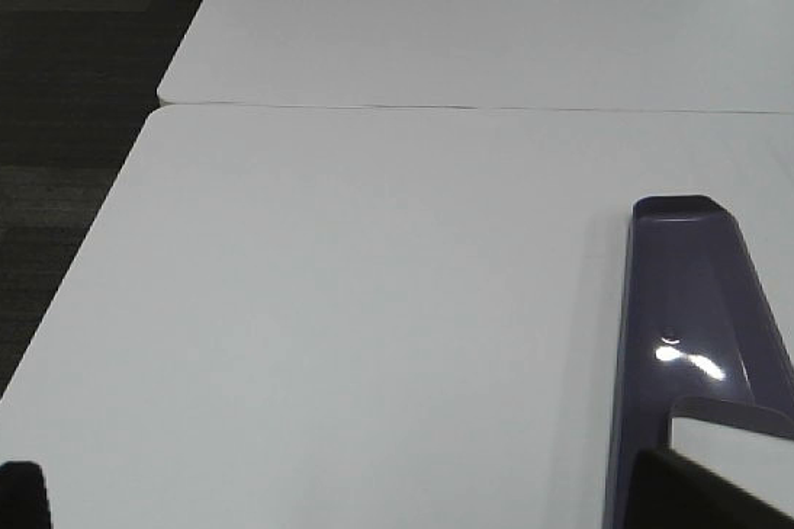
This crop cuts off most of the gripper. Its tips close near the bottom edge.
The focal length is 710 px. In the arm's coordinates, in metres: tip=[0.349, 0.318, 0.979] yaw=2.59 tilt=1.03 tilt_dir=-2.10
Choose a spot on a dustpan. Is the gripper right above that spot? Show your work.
Dustpan: at (701, 364)
Spot straight below the gripper: below the picture
Error right in the picture ≈ 0.221 m
Error up in the picture ≈ 0.200 m
Picture right, in the arm's axes = (cos(yaw), sin(yaw)) = (cos(2.59), sin(2.59)) = (-0.852, 0.524)
Picture up, in the arm's axes = (-sin(yaw), cos(yaw)) = (-0.524, -0.852)
Move = error right × picture right + error up × picture up = 0.221 × (-0.852, 0.524) + 0.200 × (-0.524, -0.852) = (-0.293, -0.055) m
Target = tip + move = (0.349, 0.318) + (-0.293, -0.055) = (0.056, 0.263) m
Length of the move = √((-0.293)² + (-0.055)²) = 0.298 m
Lined up (within 0.02 m)? 0.298 ≥ 0.02, so no
